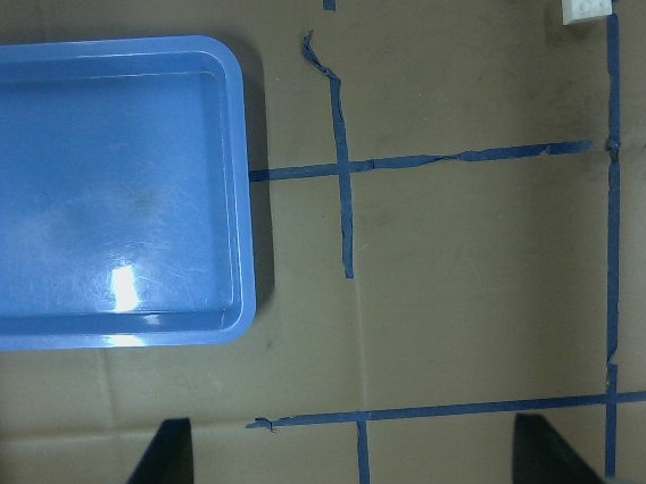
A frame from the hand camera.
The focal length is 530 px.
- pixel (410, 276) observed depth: 19.3 in
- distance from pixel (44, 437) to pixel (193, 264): 9.4 in
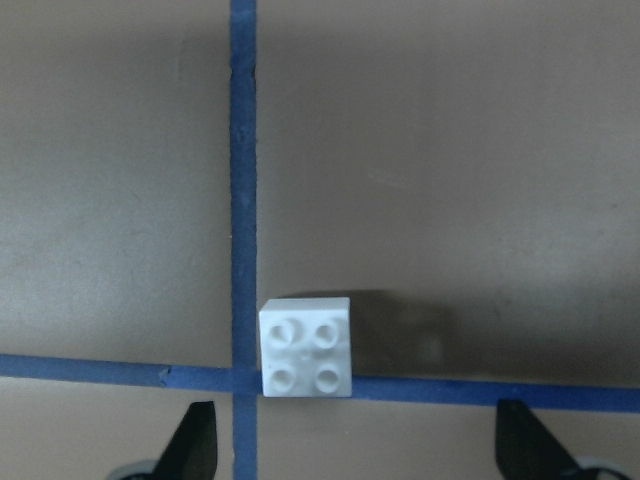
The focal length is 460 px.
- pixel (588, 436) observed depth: 7.1 in
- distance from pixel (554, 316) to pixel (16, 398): 8.9 in
